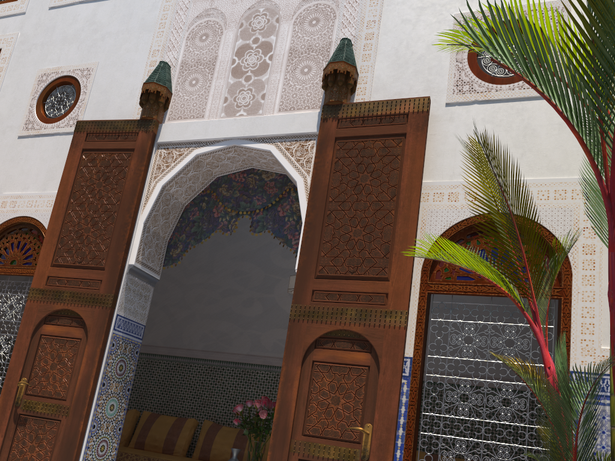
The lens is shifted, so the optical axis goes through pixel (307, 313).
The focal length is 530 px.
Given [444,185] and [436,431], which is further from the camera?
[436,431]

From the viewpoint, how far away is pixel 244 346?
529cm

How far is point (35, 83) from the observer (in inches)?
150

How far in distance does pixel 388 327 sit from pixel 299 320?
1.43 feet

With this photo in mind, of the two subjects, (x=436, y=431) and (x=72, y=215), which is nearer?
(x=72, y=215)

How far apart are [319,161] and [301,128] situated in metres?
0.29

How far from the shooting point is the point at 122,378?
3.08m

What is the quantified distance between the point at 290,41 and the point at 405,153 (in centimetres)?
114

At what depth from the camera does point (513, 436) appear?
169 inches

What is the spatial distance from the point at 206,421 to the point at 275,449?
109 inches

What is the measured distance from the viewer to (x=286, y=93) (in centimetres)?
304

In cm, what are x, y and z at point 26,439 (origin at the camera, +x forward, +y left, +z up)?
(287, 153, -69)

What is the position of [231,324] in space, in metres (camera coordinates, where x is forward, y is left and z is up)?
(5.40, 0.78, -0.11)

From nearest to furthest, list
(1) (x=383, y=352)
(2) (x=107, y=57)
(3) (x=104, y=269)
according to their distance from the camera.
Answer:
(1) (x=383, y=352), (3) (x=104, y=269), (2) (x=107, y=57)

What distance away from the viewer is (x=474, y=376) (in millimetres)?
4515

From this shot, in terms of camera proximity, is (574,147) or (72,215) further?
(72,215)

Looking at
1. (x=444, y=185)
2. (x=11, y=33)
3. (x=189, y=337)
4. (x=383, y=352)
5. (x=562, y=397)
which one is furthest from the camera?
(x=189, y=337)

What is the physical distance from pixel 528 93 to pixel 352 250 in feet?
3.77

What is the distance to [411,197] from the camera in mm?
2549

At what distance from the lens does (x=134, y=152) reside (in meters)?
3.21

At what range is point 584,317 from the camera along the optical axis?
7.27 feet

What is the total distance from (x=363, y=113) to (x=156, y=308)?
146 inches

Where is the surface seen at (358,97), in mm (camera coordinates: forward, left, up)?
(2877, -278, 1182)
